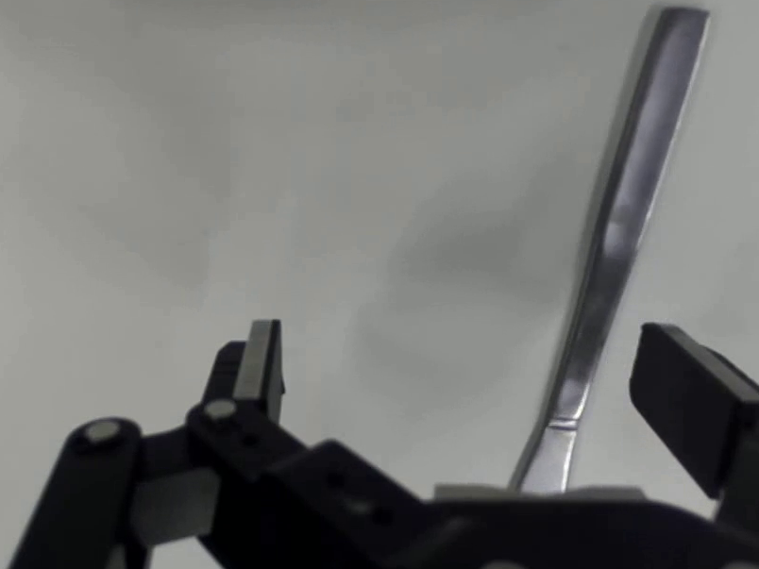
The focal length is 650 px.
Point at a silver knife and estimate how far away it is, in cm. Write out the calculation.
Pixel: (625, 237)
Edge pixels: (590, 243), (634, 257)
Size in the image = √((634 - 590)² + (257 - 243)²) = 46 px
Physical size ≈ 1.2 cm
Distance = focal length × physical size / size in the image = 650 × 1.2 / 46 = 17.0 cm
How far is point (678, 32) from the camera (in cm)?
14.5
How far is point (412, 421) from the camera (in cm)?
19.7
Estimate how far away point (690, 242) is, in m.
0.166
